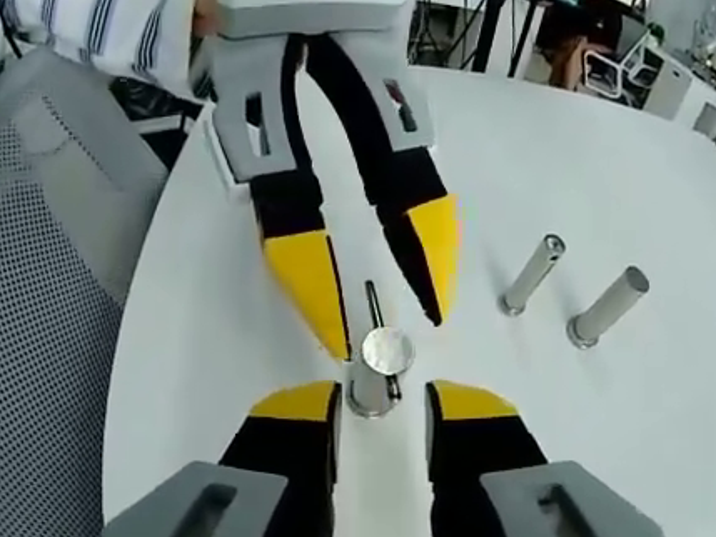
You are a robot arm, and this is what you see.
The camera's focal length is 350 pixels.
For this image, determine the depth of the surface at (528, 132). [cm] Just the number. 35.8
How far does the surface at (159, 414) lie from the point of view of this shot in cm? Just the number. 15.5
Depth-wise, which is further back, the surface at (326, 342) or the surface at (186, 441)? surface at (186, 441)
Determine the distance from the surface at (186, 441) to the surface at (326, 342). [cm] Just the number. 10.5
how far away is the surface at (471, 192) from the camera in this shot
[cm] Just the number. 27.9
